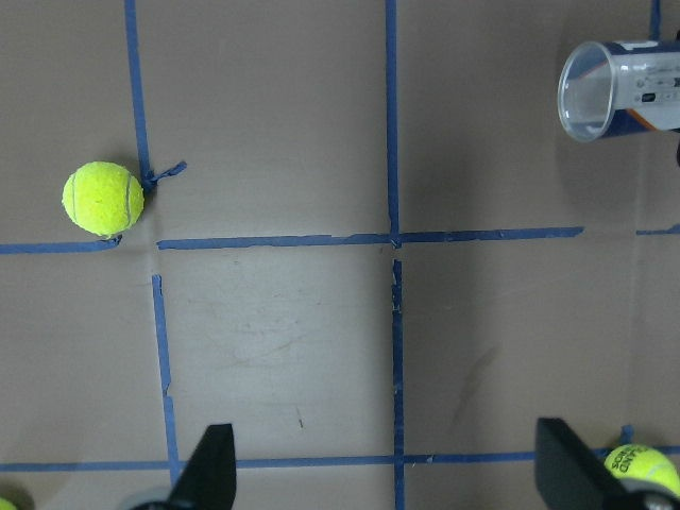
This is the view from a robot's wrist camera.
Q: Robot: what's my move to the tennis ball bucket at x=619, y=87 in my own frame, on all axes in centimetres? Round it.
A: 19 cm to the right, then 16 cm up, then 21 cm forward
